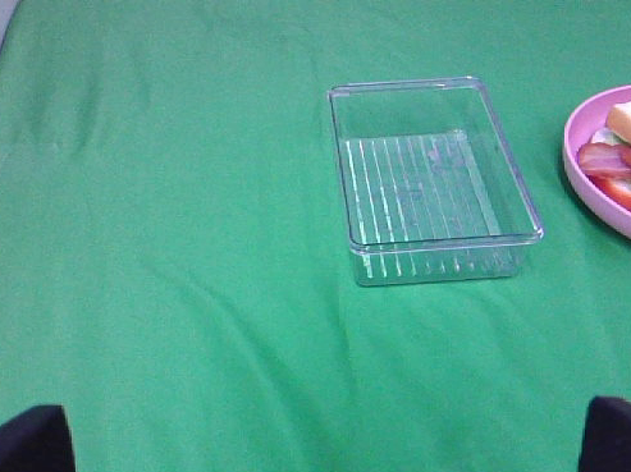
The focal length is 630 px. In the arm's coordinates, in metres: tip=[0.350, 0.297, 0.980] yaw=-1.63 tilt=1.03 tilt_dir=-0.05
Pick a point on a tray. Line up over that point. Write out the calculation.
Tray: at (439, 261)
Where the gripper would land: below the picture
Error right in the picture ≈ 0.087 m
Error up in the picture ≈ 0.243 m
Picture right, in the arm's axes = (cos(yaw), sin(yaw)) = (cos(-1.63), sin(-1.63)) = (-0.059, -0.998)
Picture up, in the arm's axes = (-sin(yaw), cos(yaw)) = (0.998, -0.059)
Move = error right × picture right + error up × picture up = 0.087 × (-0.059, -0.998) + 0.243 × (0.998, -0.059) = (0.237, -0.101) m
New position = tip + move = (0.350, 0.297) + (0.237, -0.101) = (0.587, 0.196) m
Distance to move = √(0.237² + (-0.101)²) = 0.258 m
Lined up before moving (within 0.02 m)? 0.258 ≥ 0.02, so no
